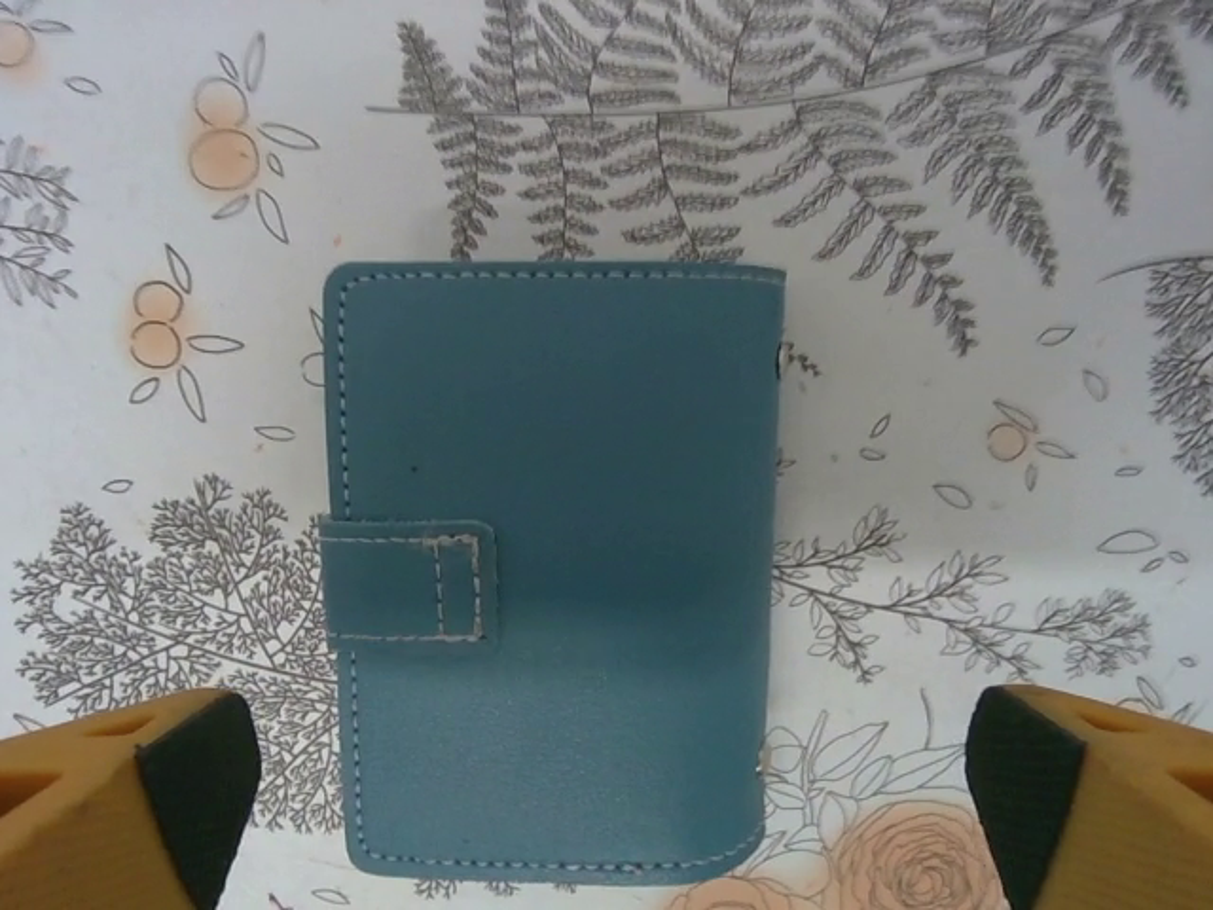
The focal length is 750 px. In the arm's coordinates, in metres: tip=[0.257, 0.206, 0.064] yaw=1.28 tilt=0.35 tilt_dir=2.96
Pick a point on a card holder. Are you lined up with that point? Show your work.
Card holder: pixel (550, 522)
Spot straight below the gripper: (619, 641)
Gap right in the image ≈ -0.011 m
Gap up in the image ≈ 0.021 m
Image right, in the arm's axes = (cos(yaw), sin(yaw)) = (cos(1.28), sin(1.28)) = (0.287, 0.958)
Image up, in the arm's axes = (-sin(yaw), cos(yaw)) = (-0.958, 0.287)
Move = gap right × image right + gap up × image up = -0.011 × (0.287, 0.958) + 0.021 × (-0.958, 0.287) = (-0.023, -0.005) m
New position = tip + move = (0.257, 0.206) + (-0.023, -0.005) = (0.234, 0.201) m
Length of the move = √((-0.023)² + (-0.005)²) = 0.024 m
Lined up (within 0.02 m)? 0.024 ≥ 0.02, so no
